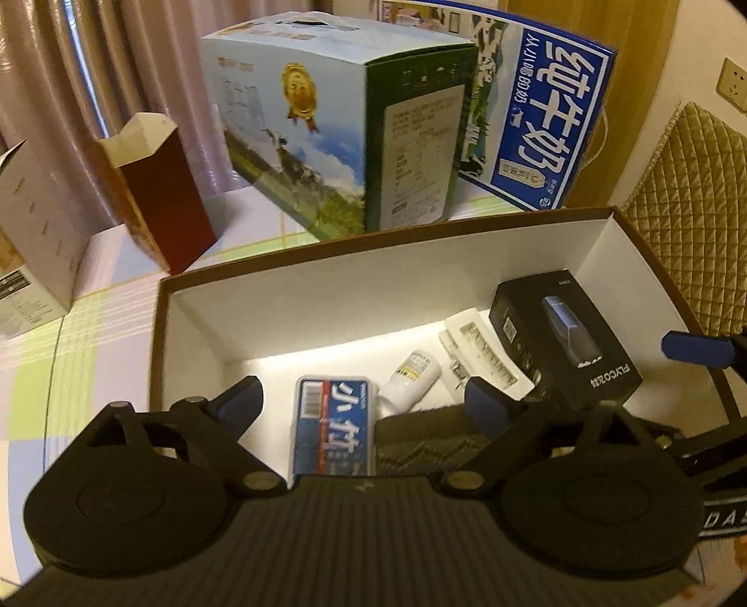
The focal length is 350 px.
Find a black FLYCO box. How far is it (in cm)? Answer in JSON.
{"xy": [560, 346], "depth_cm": 21.1}
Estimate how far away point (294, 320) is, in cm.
22.2
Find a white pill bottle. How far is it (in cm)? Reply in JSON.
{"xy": [411, 378], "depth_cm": 22.7}
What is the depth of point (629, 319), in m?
0.222
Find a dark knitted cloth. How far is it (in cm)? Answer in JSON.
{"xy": [420, 434], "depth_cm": 20.5}
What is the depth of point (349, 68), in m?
0.163
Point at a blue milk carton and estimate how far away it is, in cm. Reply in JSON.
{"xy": [537, 117], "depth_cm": 27.7}
